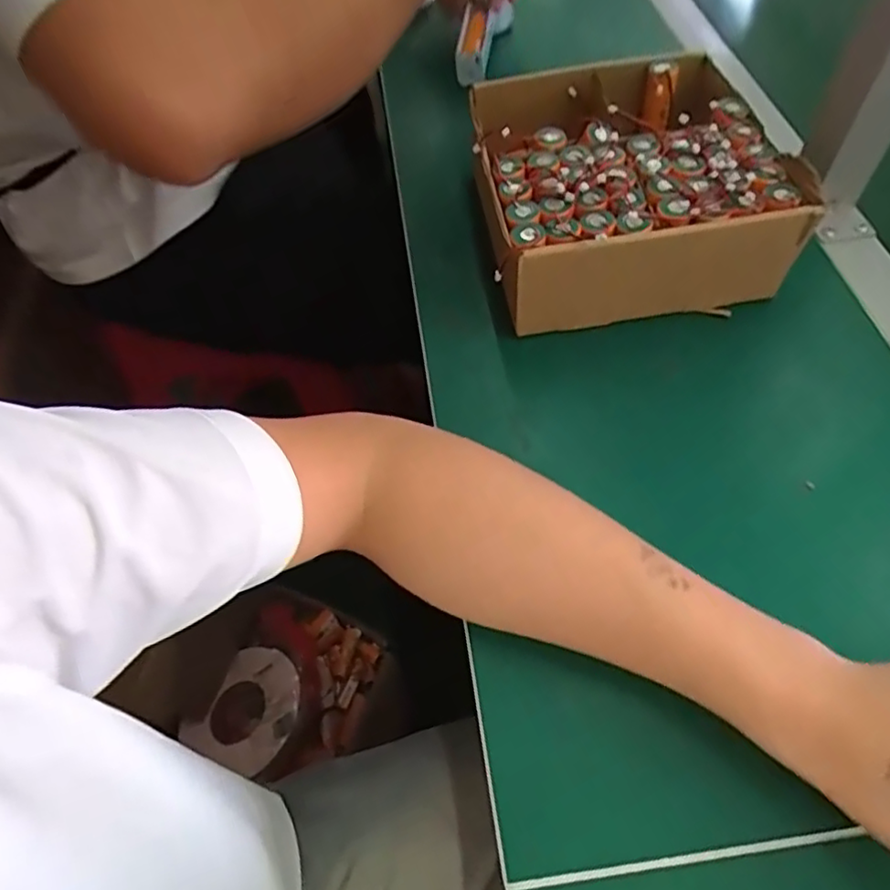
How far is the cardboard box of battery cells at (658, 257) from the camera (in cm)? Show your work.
Edges: (492, 248), (822, 206)
Actual size ≈ 23.3 cm
Size in the image = √((822 - 492)² + (248 - 206)²) = 333 px
Focal length ≈ 620 px
Distance = focal length × actual size / size in the image = 620 × 23.3 / 333 = 43.4 cm
